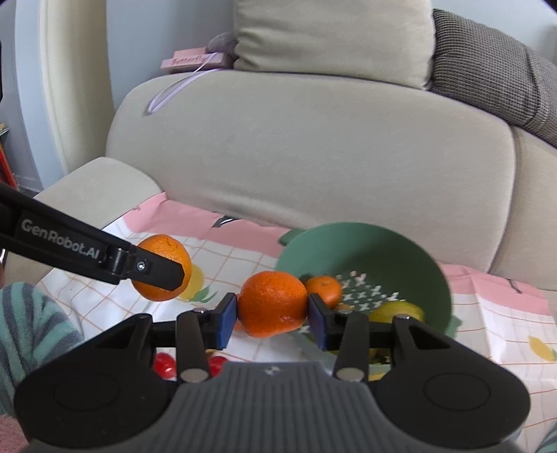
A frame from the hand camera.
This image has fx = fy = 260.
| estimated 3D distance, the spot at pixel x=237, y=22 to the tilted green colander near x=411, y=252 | 58.1 cm. |
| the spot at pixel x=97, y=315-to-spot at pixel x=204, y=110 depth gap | 21.8 cm. |
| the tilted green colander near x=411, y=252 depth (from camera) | 31.0 cm. |
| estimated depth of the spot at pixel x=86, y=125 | 150.1 cm. |
